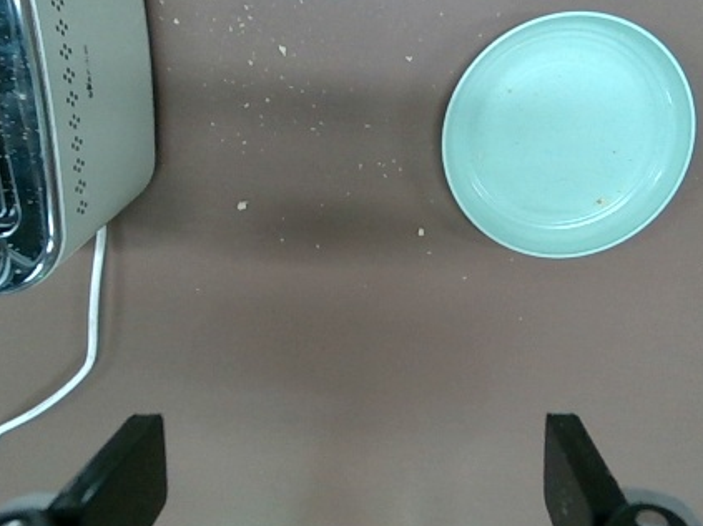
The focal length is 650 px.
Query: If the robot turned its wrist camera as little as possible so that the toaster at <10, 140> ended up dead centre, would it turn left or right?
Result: left
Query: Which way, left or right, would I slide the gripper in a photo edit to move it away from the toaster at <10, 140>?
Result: right
